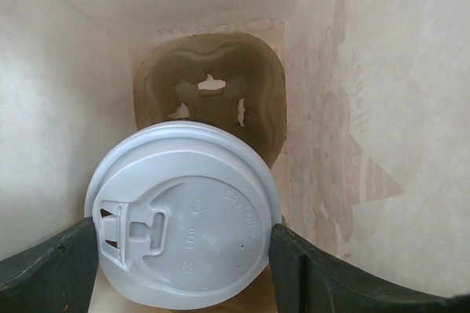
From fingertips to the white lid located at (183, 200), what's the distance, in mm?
19 millimetres

